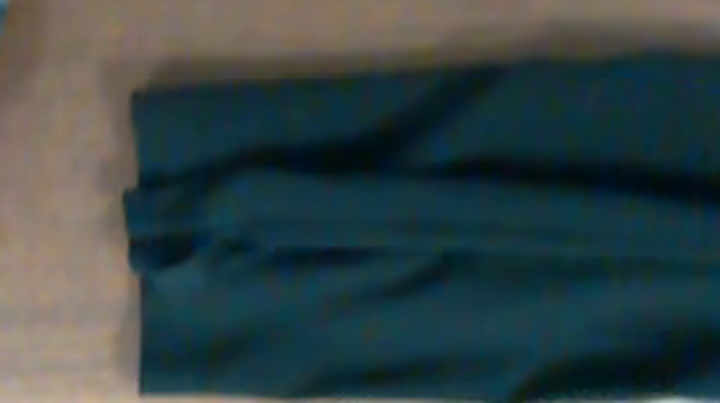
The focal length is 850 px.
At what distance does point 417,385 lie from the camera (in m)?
0.413

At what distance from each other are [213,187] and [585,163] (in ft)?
0.564

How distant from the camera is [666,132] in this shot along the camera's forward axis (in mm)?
413

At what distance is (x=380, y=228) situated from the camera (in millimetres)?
390

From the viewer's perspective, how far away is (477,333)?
41.1cm

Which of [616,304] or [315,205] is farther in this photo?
[616,304]

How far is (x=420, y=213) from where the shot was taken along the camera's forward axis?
389 millimetres

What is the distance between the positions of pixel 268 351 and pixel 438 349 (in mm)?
81

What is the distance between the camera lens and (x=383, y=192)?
38.7 cm

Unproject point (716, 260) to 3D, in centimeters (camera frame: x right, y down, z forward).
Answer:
(16.1, 2.7, 40.3)

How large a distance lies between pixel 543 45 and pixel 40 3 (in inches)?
9.73

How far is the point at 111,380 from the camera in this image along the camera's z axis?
40.6cm

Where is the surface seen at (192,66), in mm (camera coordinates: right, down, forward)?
(-83, -66, 412)

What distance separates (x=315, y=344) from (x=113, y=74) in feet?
0.538

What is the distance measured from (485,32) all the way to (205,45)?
0.449 ft

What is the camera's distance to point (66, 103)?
1.334 ft

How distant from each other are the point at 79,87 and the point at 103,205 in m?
0.059

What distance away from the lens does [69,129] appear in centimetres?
40.6

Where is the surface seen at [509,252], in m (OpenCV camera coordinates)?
(0.068, 0.024, 0.400)
